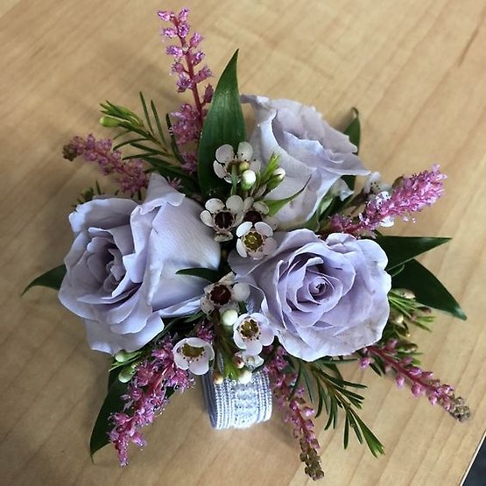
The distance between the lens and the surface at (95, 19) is 37.8 centimeters.
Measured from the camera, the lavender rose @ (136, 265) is 26.6 centimeters away.
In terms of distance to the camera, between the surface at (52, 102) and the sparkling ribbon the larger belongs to the surface at (52, 102).
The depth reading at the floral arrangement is 27.4 centimeters.
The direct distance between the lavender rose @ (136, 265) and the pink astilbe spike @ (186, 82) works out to 6.5 centimeters.
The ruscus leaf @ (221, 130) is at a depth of 29.3 centimeters.
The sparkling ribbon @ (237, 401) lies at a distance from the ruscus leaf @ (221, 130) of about 9.1 centimeters.
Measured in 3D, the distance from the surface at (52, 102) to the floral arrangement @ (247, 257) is 13.2 centimeters.
